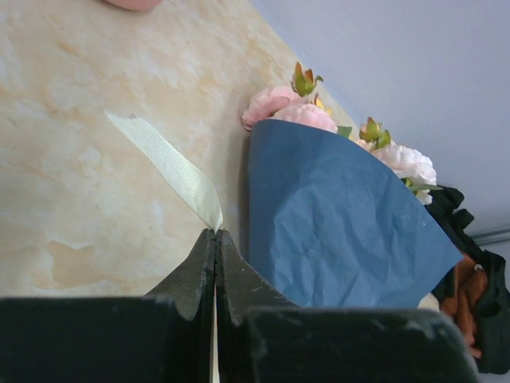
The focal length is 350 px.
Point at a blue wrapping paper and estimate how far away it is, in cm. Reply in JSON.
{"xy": [351, 247], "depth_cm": 27.8}
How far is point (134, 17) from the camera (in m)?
0.33
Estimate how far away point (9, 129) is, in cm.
21.9
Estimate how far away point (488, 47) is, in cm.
50.2
